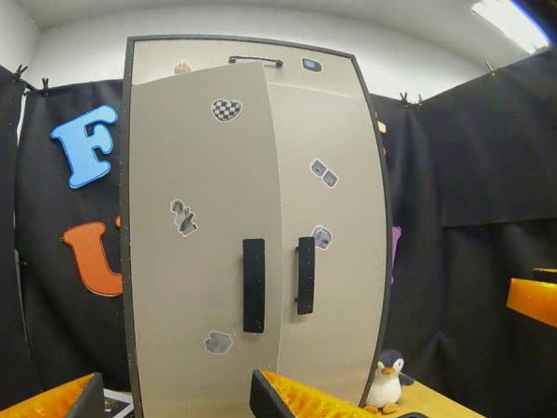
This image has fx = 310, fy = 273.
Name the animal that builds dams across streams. The beaver
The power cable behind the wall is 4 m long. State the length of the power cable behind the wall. 4 m
What's the depth of the tall grey cabinet at pixel column 253, row 52 in this frame in centimeters? A rough figure will do. It's 58 centimetres away.
please estimate depth for the toy penguin at pixel column 386, row 379
(in centimeters) A rough figure will do. Somewhere near 69 centimetres.
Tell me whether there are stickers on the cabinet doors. Yes, there are several stickers on the cabinet doors.
How far off is the point at column 76, row 64 from whoever took this picture in centimeters? A rough figure will do. Somewhere near 124 centimetres.
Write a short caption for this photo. A tall beige-grey cabinet with black handles stands in front of black curtains, with a toy penguin beside it.
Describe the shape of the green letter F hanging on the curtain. The letter F on the curtain is actually blue, not green, and it has a chunky shape with serifs.
